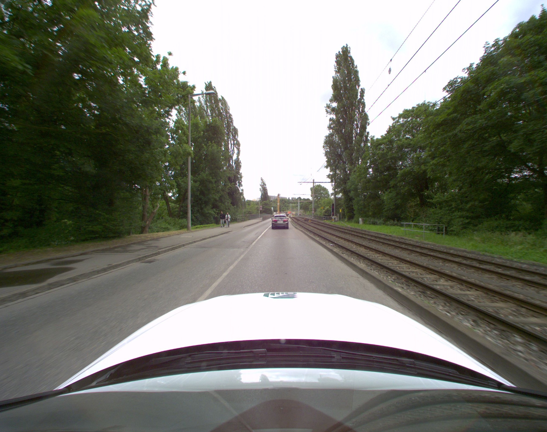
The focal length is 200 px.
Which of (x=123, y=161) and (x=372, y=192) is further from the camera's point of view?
(x=372, y=192)

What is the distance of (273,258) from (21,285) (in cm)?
592

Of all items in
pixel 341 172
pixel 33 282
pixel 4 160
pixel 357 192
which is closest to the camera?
pixel 33 282

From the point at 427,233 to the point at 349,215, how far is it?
2224cm

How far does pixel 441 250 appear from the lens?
10519mm

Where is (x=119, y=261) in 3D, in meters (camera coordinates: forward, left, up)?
(6.47, 5.00, -1.46)

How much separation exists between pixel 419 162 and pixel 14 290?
25.1 meters

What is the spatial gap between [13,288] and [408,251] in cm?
1363

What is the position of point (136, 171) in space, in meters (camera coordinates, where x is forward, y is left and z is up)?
(8.84, 6.07, 1.84)

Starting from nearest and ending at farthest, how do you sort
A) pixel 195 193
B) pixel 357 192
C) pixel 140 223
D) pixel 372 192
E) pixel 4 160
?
pixel 4 160
pixel 140 223
pixel 195 193
pixel 372 192
pixel 357 192

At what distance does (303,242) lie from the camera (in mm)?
11080

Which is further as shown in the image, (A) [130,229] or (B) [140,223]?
(B) [140,223]

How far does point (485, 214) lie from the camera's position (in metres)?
17.3

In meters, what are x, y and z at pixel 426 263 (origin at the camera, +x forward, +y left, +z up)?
(7.99, -5.81, -1.87)

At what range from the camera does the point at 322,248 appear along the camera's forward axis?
9007mm

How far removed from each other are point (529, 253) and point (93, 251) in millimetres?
17635

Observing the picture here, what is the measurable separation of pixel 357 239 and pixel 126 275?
1361 centimetres

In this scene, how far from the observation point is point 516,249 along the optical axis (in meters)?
9.33

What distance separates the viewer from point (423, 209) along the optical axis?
2460 cm

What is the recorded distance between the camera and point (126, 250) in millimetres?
8076

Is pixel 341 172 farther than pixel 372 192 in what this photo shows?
Yes

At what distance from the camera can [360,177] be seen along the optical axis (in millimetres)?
29084

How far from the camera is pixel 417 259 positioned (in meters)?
8.64
